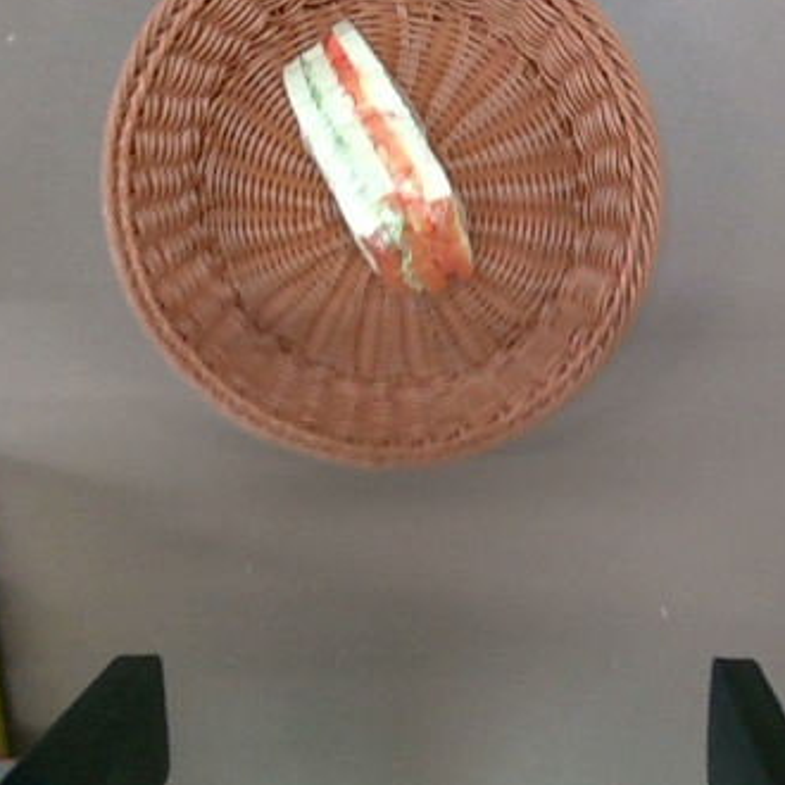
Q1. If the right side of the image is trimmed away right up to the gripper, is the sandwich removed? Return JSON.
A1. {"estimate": "no"}

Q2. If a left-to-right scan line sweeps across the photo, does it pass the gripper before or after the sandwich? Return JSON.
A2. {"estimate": "after"}

